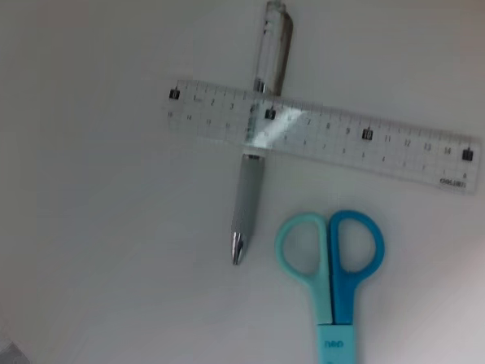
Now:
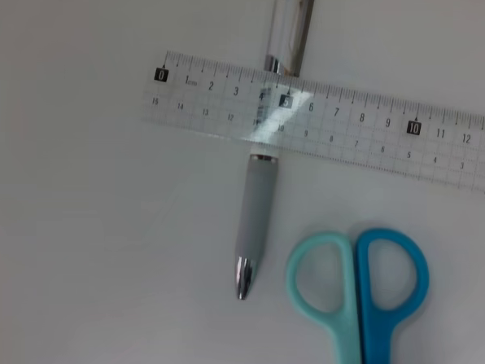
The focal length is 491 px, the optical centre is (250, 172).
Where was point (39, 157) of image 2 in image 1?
[79, 157]
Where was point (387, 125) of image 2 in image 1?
[347, 133]
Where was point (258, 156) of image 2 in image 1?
[249, 156]
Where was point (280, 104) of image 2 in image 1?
[265, 116]
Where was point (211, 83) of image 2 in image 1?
[213, 100]
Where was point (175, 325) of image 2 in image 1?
[184, 286]
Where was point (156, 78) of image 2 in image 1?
[170, 97]
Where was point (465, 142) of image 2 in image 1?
[406, 145]
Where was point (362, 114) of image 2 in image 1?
[328, 124]
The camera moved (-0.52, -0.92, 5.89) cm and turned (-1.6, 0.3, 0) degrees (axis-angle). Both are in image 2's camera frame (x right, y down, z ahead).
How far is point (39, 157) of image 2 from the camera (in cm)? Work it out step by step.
Match in image 1: (79, 157)
Lens distortion: small
Corrected for the turn = (79, 157) rotated by (1.6, -0.3, 0) degrees = (76, 143)
Shift in x = 76 − 39 = 37 px
Pixels from centre = 76 − 250 = -174 px
Depth = (focal length × move right − pixels from centre × move ahead) / shift = (491 × (-0.52) − (-174) × 5.89) / 37 = (-255.32 − (-1024.86)) / 37 = 769.54 / 37 = 20.8 cm
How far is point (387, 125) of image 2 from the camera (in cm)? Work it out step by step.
Match in image 1: (347, 133)
Lens distortion: small
Corrected for the turn = (347, 133) rotated by (1.6, -0.3, 0) degrees = (345, 119)
Shift in x = 345 − 387 = -42 px
Pixels from centre = 345 − 250 = 95 px
Depth = (focal length × move right − pixels from centre × move ahead) / shift = (491 × (-0.52) − 95 × 5.89) / (-42) = (-255.32 − 559.55) / (-42) = -814.87 / (-42) = 19.4 cm
